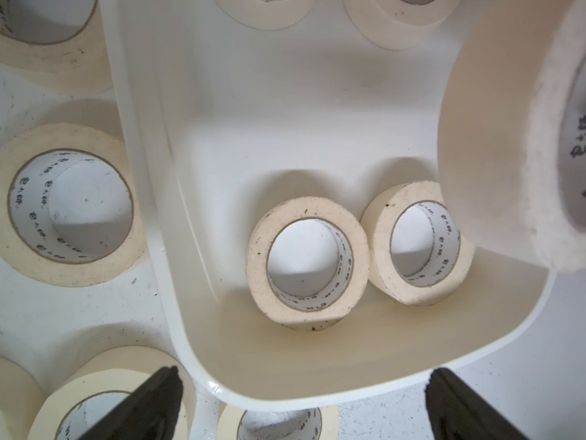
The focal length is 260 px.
the cream art tape roll near (58,200) offset left or right (m) = 0.21 to the left
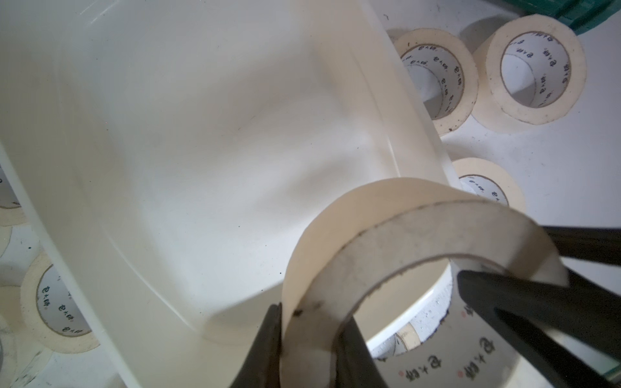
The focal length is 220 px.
the roll near (535,42) offset left or right (m) = 0.26 to the right
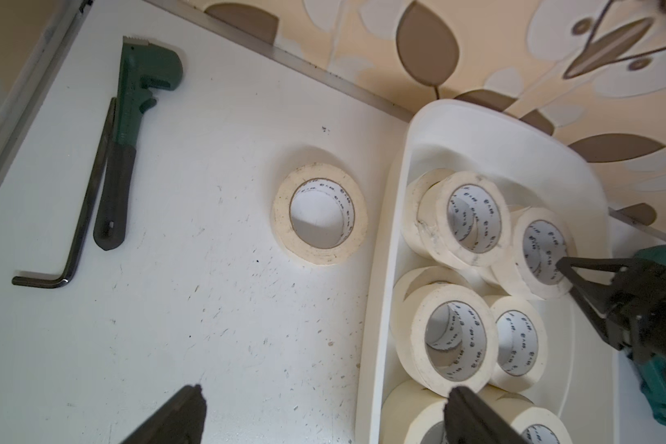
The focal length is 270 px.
the hex key near (20,280) offset left or right (m) = 0.29 to the left
